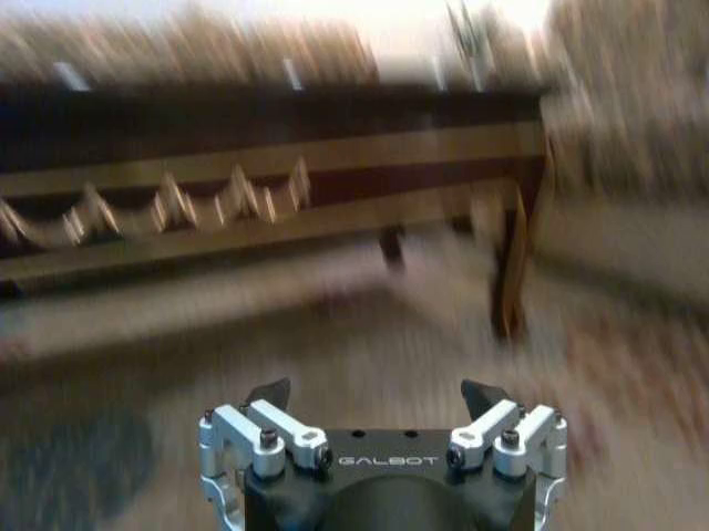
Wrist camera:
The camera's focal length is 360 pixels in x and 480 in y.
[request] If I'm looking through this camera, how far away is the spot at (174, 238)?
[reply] 22.1 inches
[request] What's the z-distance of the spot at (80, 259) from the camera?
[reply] 20.9 inches
